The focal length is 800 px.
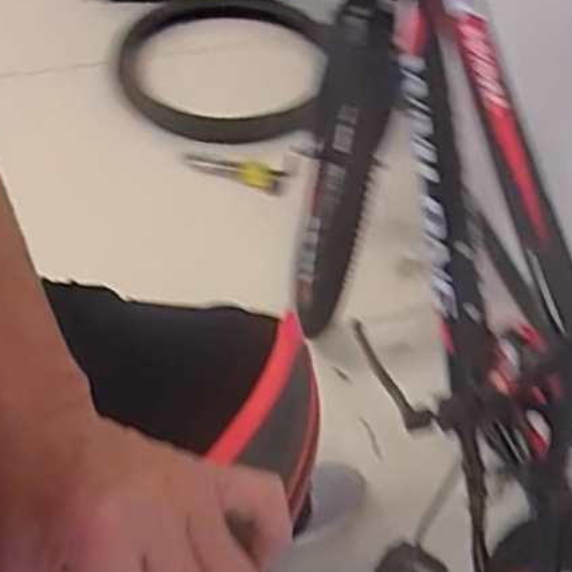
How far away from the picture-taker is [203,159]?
4.354 feet

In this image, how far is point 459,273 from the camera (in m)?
0.744

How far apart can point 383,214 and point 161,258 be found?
35.8 centimetres

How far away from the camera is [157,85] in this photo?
1.397 m

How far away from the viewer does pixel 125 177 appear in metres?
1.346

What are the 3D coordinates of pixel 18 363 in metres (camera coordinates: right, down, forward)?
(-0.117, 0.034, 0.344)

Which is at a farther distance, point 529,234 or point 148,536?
point 529,234

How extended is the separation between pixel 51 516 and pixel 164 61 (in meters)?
1.249

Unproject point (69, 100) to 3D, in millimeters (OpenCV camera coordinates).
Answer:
(-387, -332, 1428)

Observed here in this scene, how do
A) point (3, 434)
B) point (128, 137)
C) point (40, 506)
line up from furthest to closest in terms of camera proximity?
1. point (128, 137)
2. point (3, 434)
3. point (40, 506)

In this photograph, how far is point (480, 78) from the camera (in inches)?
25.22

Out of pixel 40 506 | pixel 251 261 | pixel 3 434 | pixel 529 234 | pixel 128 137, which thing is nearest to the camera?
pixel 40 506

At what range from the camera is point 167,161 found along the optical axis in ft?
4.411

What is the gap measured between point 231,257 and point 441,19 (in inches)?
24.52

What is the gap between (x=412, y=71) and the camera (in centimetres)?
74.7

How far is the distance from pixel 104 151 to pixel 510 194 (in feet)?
3.020

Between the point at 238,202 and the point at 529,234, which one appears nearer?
the point at 529,234

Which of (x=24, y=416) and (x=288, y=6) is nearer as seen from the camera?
(x=24, y=416)

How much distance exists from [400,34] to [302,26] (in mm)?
755

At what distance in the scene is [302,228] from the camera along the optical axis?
1224 millimetres

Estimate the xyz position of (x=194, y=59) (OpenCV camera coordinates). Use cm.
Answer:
(-16.4, -40.2, 143.2)

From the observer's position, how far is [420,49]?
2.428ft

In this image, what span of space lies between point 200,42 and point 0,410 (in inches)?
48.62
